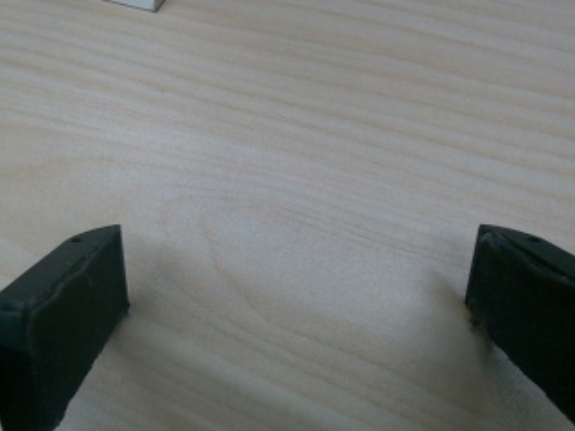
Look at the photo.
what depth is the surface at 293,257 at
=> 10.5cm.
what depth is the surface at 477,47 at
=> 14.9cm.
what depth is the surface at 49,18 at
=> 14.8cm.
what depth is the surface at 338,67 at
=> 14.1cm.
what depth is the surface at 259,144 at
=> 12.3cm.
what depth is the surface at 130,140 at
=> 12.1cm.
